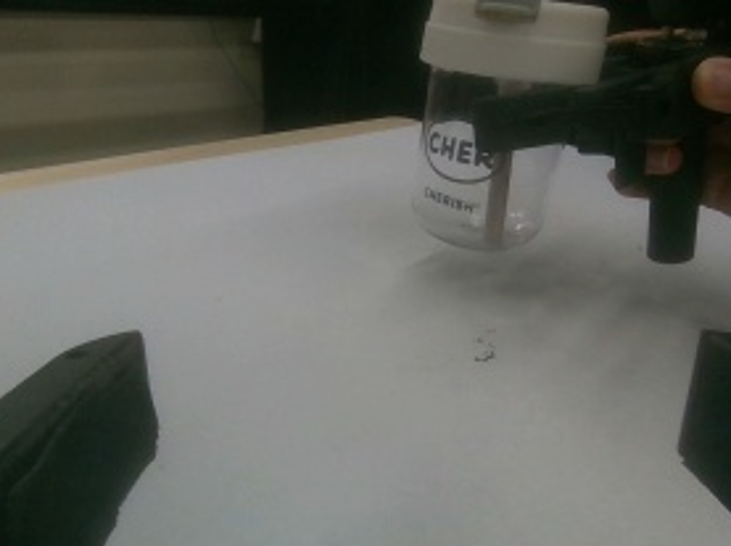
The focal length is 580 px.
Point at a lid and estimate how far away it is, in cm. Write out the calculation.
Position in the image: (515, 40)
Opposite edges: (426, 28), (602, 48)
Size in pixels = sqrt((602 - 426)^2 + (48 - 28)^2) = 177 px
Physical size ≈ 7.5 cm
Distance from the camera = focal length * physical size / size in pixels = 580 * 7.5 / 177 = 24.6 cm
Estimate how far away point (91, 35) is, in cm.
144.5
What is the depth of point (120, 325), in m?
0.261
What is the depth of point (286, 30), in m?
1.501
